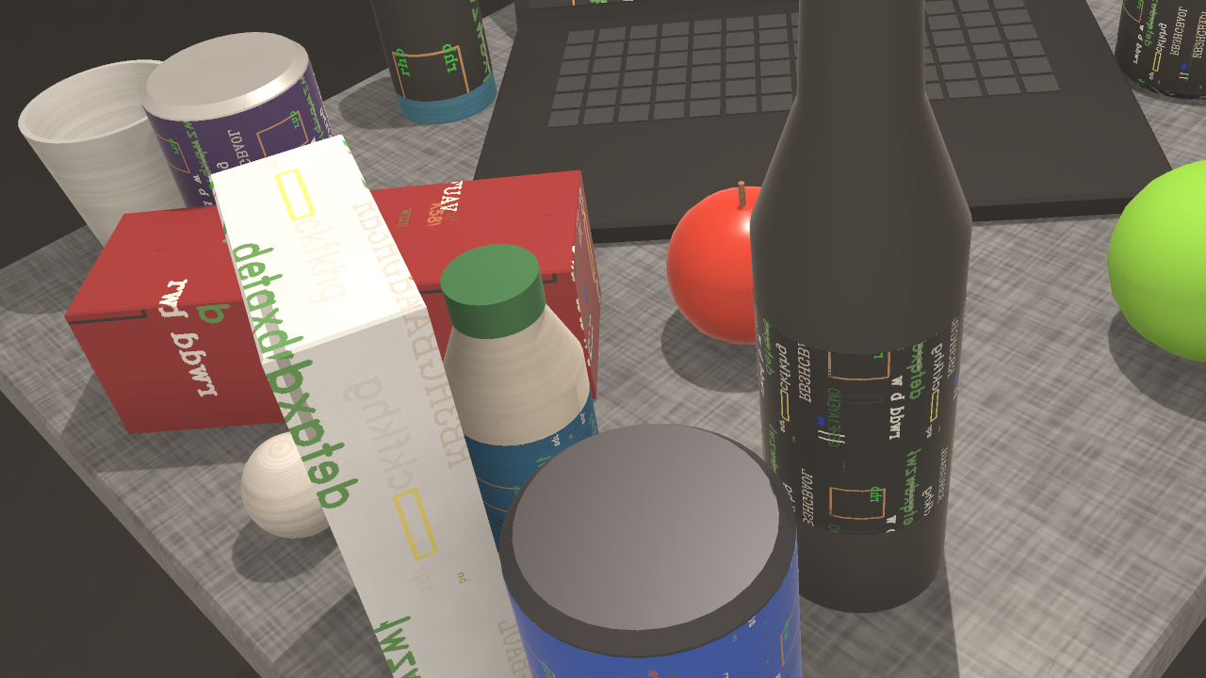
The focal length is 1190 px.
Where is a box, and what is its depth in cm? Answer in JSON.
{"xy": [369, 410], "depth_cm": 27.8}
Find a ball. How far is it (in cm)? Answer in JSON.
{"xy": [281, 491], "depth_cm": 42.6}
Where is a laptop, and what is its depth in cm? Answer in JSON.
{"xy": [731, 92], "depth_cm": 64.0}
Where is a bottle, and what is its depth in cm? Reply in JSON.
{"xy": [511, 372], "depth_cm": 35.9}
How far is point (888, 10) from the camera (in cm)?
27.3
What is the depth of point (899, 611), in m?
0.393
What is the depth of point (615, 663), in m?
0.271
